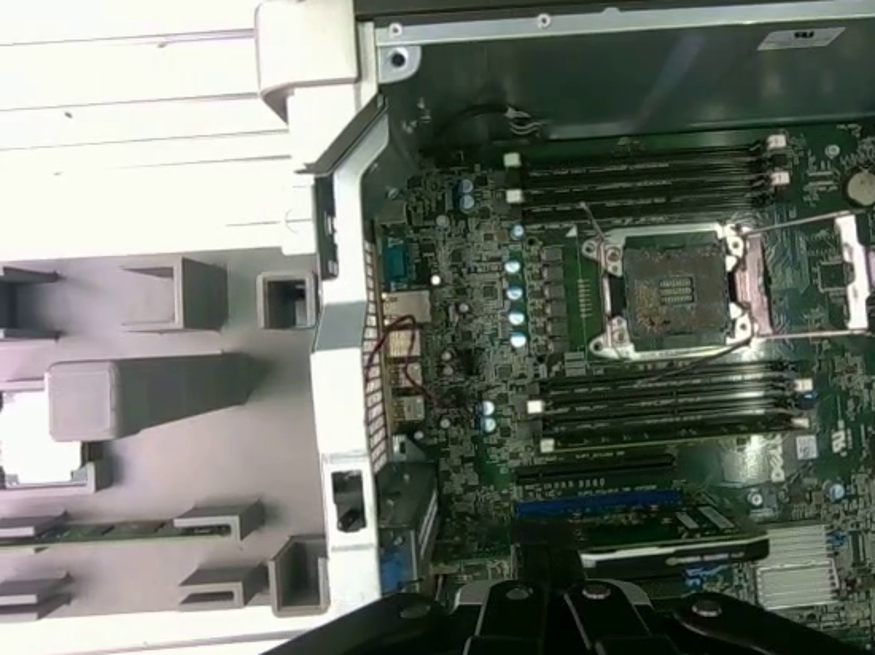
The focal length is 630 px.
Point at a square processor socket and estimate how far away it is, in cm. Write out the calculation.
Location: (665, 291)
Opposite edges: (661, 227), (671, 356)
Apparent span = √((671 - 661)² + (356 - 227)²) = 129 px
Physical span ≈ 7.3 cm
Distance = focal length × physical span / apparent span = 630 × 7.3 / 129 = 35.7 cm
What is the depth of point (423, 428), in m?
0.35
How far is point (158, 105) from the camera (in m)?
0.38
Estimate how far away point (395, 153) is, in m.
0.26
